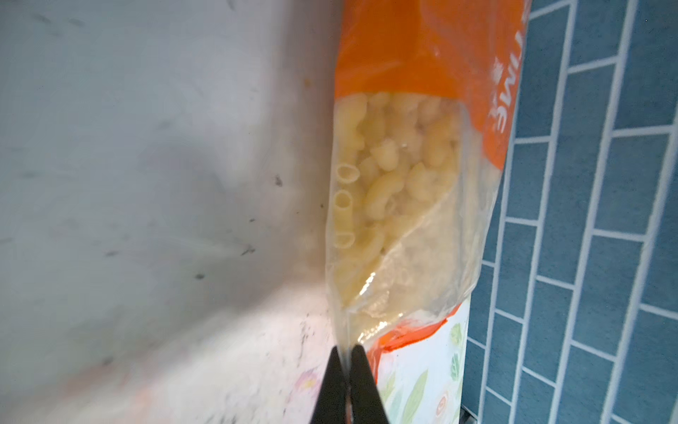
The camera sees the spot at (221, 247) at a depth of 10 cm.
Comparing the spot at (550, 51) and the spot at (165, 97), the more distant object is the spot at (550, 51).
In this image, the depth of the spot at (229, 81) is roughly 9 cm.
